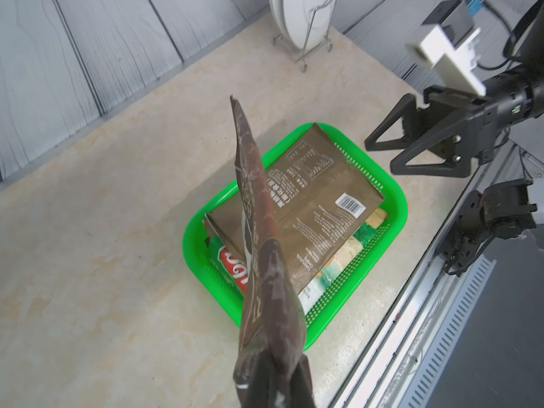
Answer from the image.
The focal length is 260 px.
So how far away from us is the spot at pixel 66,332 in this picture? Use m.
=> 0.43 m
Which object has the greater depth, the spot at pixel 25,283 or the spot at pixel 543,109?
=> the spot at pixel 25,283
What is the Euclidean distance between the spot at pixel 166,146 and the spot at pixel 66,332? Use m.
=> 0.37 m
